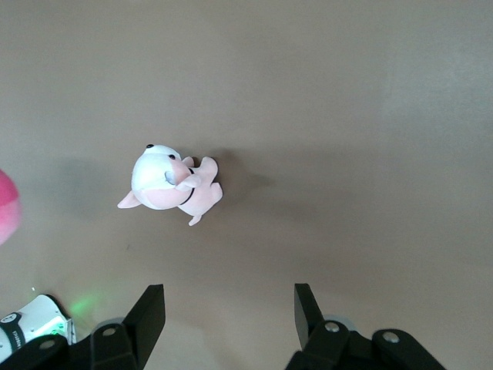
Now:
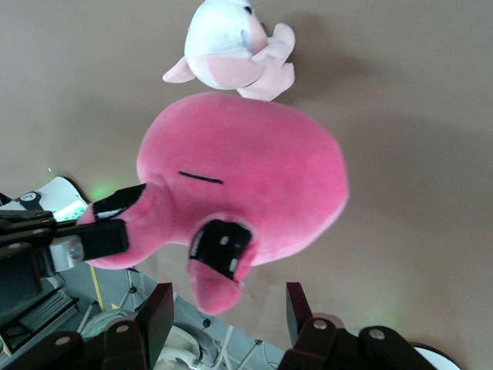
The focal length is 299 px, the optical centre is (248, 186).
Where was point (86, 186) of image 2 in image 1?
[66, 301]
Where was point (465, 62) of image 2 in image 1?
[330, 171]
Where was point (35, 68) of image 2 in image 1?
[28, 201]
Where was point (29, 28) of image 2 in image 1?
[28, 172]
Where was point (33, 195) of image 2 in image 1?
[13, 316]
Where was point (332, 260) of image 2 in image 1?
[284, 343]
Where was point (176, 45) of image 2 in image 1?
hidden
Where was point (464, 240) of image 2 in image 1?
[378, 306]
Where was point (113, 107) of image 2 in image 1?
[91, 227]
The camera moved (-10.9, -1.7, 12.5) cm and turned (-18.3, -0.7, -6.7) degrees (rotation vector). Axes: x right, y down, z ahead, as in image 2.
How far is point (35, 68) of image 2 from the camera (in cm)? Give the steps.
In image 1: (28, 201)
Lens distortion: small
With the camera's turn undone = (28, 201) rotated by (18.3, 0.7, 6.7) degrees = (28, 77)
Disparity in y = 77 - 68 = 9 px, too small to triangulate
Estimated depth ~ 78.4 cm
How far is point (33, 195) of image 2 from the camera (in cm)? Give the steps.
In image 1: (13, 316)
Lens distortion: small
With the camera's turn undone = (13, 316) rotated by (18.3, 0.7, 6.7) degrees = (27, 188)
Disparity in y = 188 - 195 = -7 px, too small to triangulate
Estimated depth ~ 85.6 cm
